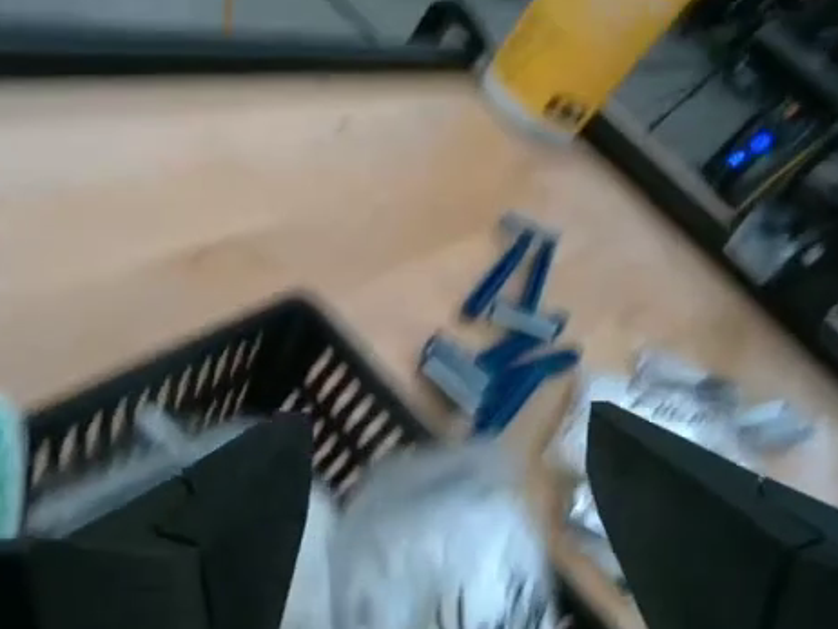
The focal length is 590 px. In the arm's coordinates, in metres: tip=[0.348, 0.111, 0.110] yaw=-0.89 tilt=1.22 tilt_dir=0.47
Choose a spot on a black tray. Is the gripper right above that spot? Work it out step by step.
Black tray: pixel (276, 361)
Going straight down, the gripper lands at: (317, 545)
Error right in the image ~ -0.015 m
Error up in the image ~ 0.067 m
Image right, in the arm's axes = (cos(yaw), sin(yaw)) = (cos(-0.89), sin(-0.89)) = (0.629, -0.777)
Image up, in the arm's axes = (-sin(yaw), cos(yaw)) = (0.777, 0.629)
Move = error right * image right + error up * image up = -0.015 * (0.629, -0.777) + 0.067 * (0.777, 0.629) = (0.043, 0.054) m
New position = tip + move = (0.348, 0.111) + (0.043, 0.054) = (0.391, 0.165) m
Length of the move = sqrt(0.043**2 + 0.054**2) = 0.069 m
Lined up (within 0.02 m)? 0.069 >= 0.02, so no
